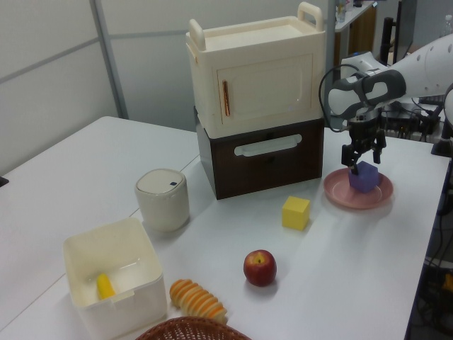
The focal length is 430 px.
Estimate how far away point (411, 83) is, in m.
0.87
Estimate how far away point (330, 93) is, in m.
1.07
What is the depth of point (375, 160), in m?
1.30
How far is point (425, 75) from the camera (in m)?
0.83
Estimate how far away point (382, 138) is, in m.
1.27
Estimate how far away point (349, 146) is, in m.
1.21
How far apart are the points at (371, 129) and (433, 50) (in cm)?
40.6
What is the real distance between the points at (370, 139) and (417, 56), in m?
0.42
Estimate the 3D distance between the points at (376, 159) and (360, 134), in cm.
13.9
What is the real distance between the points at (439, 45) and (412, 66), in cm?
6.8
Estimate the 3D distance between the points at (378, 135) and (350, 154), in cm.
12.2
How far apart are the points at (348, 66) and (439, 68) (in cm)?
35.1
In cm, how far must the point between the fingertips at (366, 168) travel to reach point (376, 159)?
4.6
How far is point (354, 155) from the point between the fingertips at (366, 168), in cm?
7.5
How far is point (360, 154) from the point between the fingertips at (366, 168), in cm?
7.8
